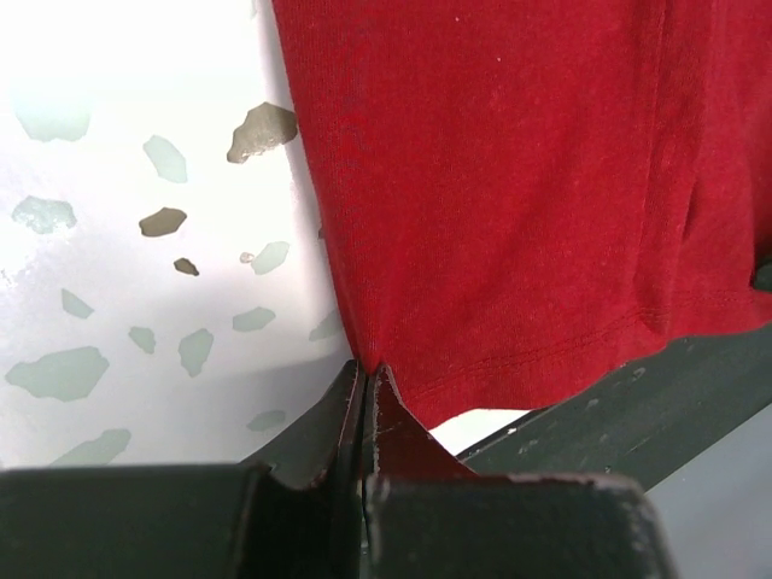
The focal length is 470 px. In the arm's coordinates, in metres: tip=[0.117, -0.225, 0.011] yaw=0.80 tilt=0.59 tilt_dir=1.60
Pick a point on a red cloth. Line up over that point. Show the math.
Red cloth: at (543, 174)
Going straight down, the gripper lands at: (363, 364)
Error right in the picture ≈ 0.062 m
Error up in the picture ≈ 0.058 m
Picture right, in the arm's axes = (cos(yaw), sin(yaw)) = (cos(0.80), sin(0.80)) = (0.697, 0.717)
Picture up, in the arm's axes = (-sin(yaw), cos(yaw)) = (-0.717, 0.697)
Move = error right × picture right + error up × picture up = 0.062 × (0.697, 0.717) + 0.058 × (-0.717, 0.697) = (0.002, 0.085) m
Target = tip + move = (0.117, -0.225) + (0.002, 0.085) = (0.119, -0.140) m
Distance to move = √(0.002² + 0.085²) = 0.085 m
Lined up before moving (within 0.02 m)? 0.085 ≥ 0.02, so no
